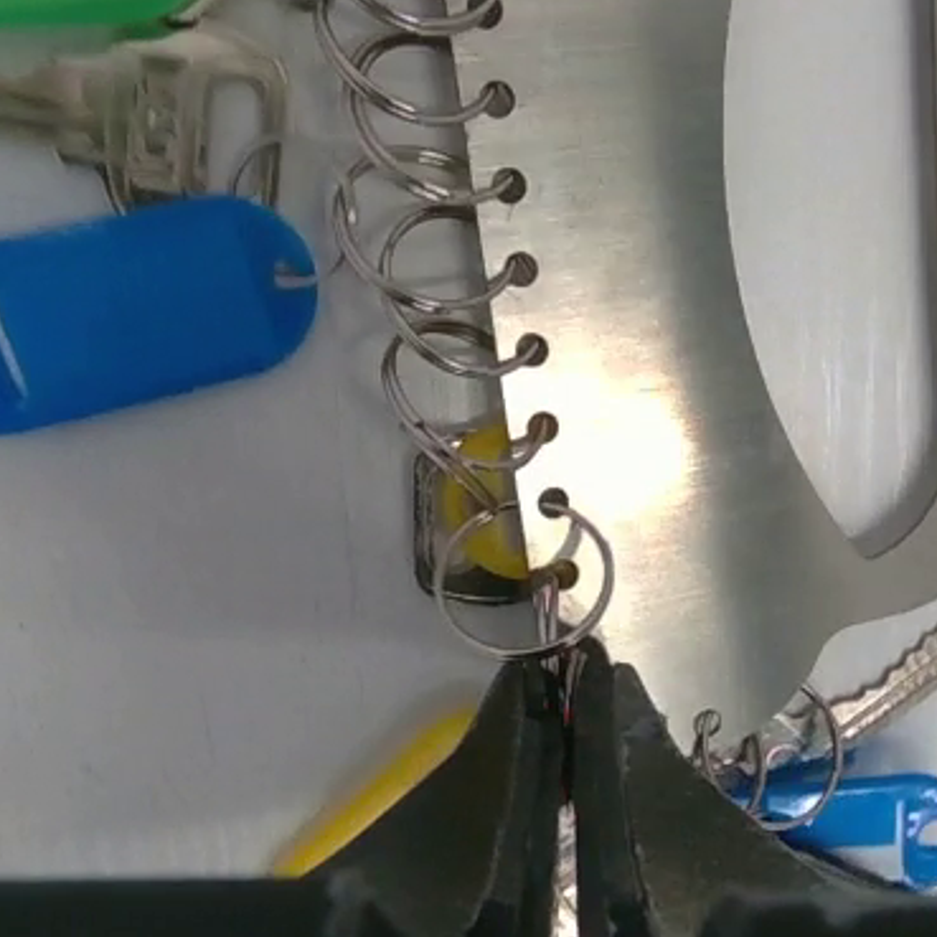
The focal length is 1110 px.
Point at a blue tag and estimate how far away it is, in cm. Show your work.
Pixel: (52, 326)
Opposite edges: (82, 224), (122, 408)
Apparent size = √((122 - 82)² + (408 - 224)²) = 188 px
Physical size ≈ 2.0 cm
Distance from the camera = focal length · physical size / apparent size = 1110 · 2.0 / 188 = 11.8 cm
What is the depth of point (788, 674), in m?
0.16
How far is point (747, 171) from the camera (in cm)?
14.3
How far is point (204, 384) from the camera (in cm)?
12.8
